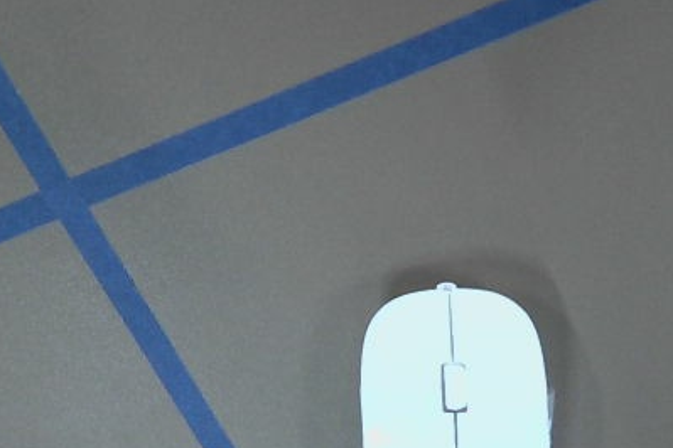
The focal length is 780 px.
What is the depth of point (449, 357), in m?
0.238
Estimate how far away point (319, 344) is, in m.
0.255
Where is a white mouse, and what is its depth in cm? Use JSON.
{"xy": [454, 373], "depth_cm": 23.9}
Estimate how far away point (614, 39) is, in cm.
22.1
